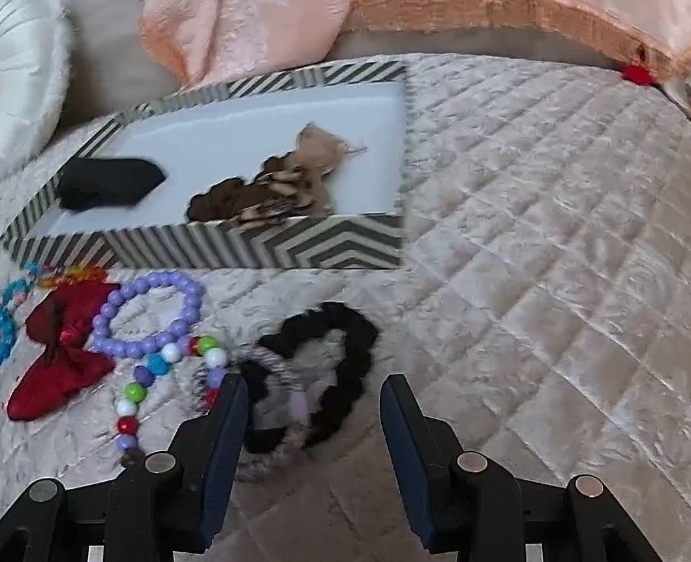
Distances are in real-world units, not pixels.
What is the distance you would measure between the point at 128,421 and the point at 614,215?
0.930 ft

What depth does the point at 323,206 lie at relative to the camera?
0.638ft

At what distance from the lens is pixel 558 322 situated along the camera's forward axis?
0.163 meters

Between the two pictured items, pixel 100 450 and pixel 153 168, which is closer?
pixel 100 450

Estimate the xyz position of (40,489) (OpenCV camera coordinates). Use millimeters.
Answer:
(-61, 43, 56)

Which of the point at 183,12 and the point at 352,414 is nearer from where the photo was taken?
the point at 352,414

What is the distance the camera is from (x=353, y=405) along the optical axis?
150 millimetres

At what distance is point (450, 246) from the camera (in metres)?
0.208

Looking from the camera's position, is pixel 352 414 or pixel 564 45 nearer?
pixel 352 414

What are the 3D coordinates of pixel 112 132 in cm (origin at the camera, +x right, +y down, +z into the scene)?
(-25.7, -16.9, 37.4)

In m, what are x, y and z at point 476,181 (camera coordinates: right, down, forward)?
(0.084, -0.063, 0.242)

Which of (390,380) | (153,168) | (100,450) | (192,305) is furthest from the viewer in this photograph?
(153,168)

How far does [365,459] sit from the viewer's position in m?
0.137

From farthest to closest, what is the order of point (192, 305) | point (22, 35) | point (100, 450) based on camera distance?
point (22, 35) > point (192, 305) > point (100, 450)

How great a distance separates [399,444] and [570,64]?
0.504 meters

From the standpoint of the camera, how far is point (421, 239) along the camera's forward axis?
0.215 m

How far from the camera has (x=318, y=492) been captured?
5.12 inches

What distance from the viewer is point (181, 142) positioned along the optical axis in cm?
34.1

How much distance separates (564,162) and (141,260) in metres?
0.287

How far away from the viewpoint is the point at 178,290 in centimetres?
21.4

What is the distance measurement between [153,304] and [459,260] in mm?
169

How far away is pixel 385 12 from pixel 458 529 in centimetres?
48.6

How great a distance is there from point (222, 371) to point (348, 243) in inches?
3.28
